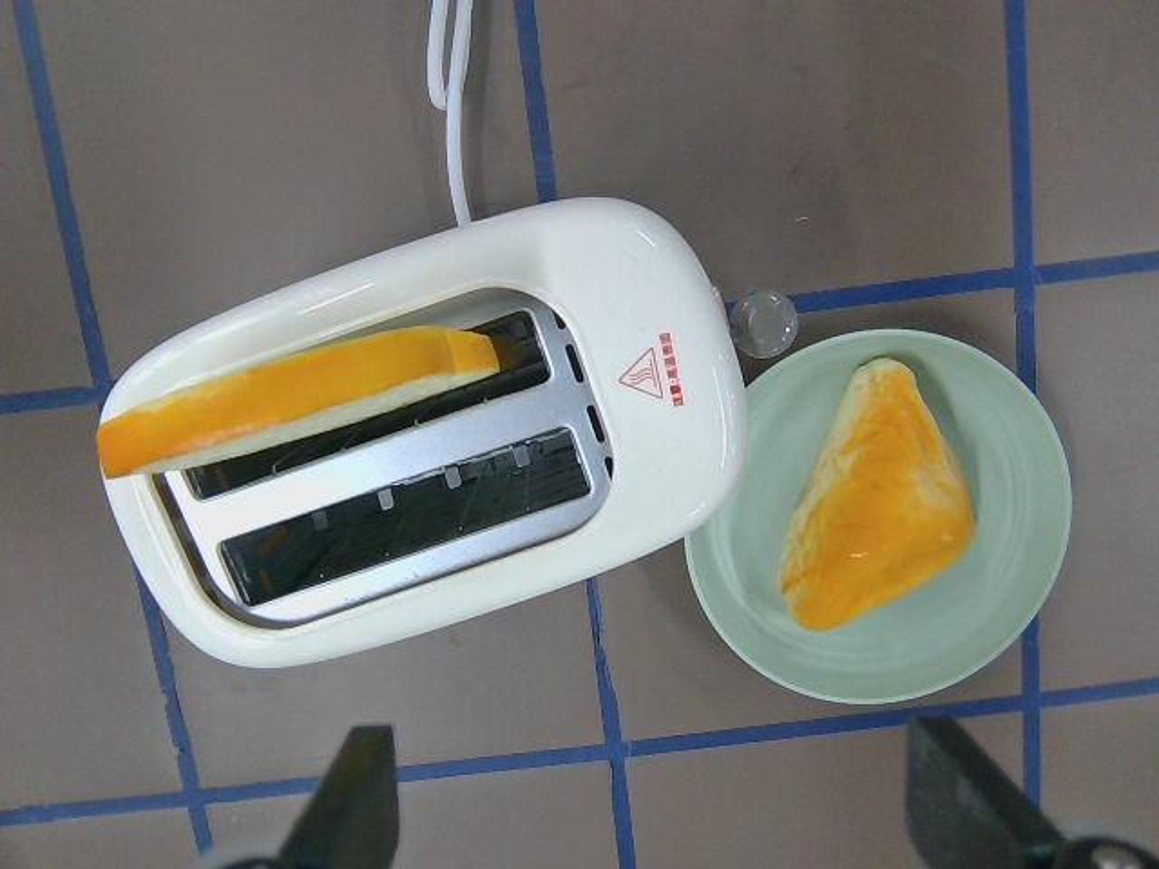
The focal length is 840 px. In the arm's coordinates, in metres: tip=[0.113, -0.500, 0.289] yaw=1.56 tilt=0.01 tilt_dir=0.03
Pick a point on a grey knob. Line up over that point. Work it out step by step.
Grey knob: pixel (765, 321)
Spot straight below the gripper: (618, 555)
Error right in the picture ≈ 0.054 m
Error up in the picture ≈ 0.080 m
Picture right, in the arm's axes = (cos(yaw), sin(yaw)) = (cos(1.56), sin(1.56)) = (0.011, 1.000)
Picture up, in the arm's axes = (-sin(yaw), cos(yaw)) = (-1.000, 0.011)
Move = error right * picture right + error up * picture up = 0.054 * (0.011, 1.000) + 0.080 * (-1.000, 0.011) = (-0.079, 0.055) m
New position = tip + move = (0.113, -0.500) + (-0.079, 0.055) = (0.034, -0.445) m
Distance to move = sqrt((-0.079)^2 + 0.055^2) = 0.096 m
Lined up before moving (within 0.02 m)? 0.096 >= 0.02, so no
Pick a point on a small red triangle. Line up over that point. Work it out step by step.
Small red triangle: pixel (641, 372)
Spot straight below the gripper: (618, 555)
Error right in the picture ≈ 0.008 m
Error up in the picture ≈ 0.063 m
Picture right, in the arm's axes = (cos(yaw), sin(yaw)) = (cos(1.56), sin(1.56)) = (0.011, 1.000)
Picture up, in the arm's axes = (-sin(yaw), cos(yaw)) = (-1.000, 0.011)
Move = error right * picture right + error up * picture up = 0.008 * (0.011, 1.000) + 0.063 * (-1.000, 0.011) = (-0.063, 0.009) m
New position = tip + move = (0.113, -0.500) + (-0.063, 0.009) = (0.050, -0.491) m
Distance to move = sqrt((-0.063)^2 + 0.009^2) = 0.064 m
Lined up before moving (within 0.02 m)? 0.064 >= 0.02, so no
